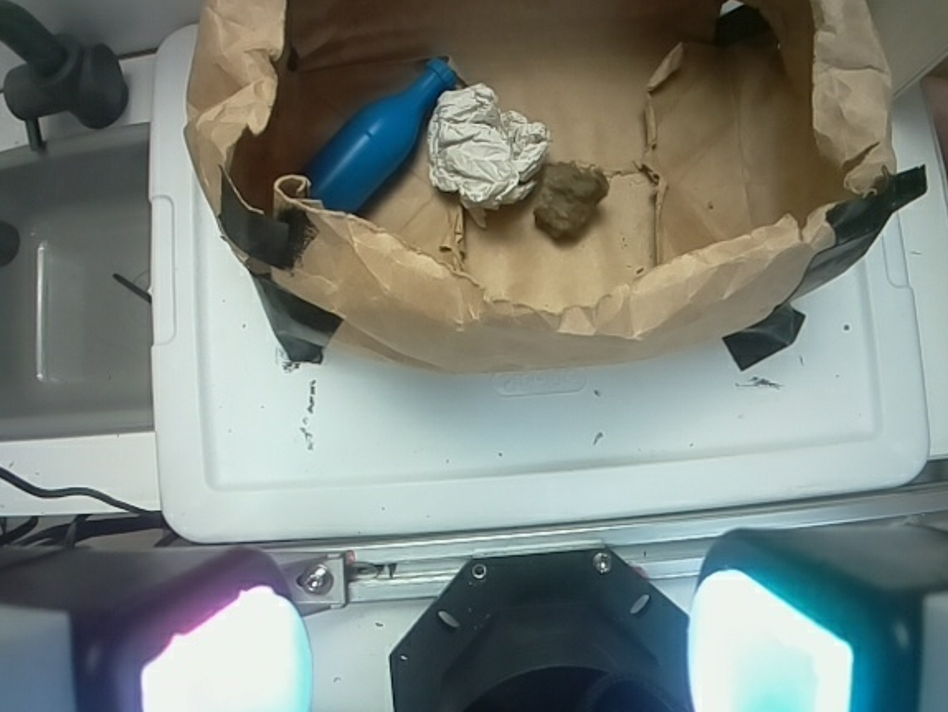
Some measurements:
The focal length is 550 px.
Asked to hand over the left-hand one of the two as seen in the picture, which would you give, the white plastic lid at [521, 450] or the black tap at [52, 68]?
the black tap
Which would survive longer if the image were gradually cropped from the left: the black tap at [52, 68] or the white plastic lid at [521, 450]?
the white plastic lid
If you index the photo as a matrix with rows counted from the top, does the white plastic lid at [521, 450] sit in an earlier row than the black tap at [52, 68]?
no
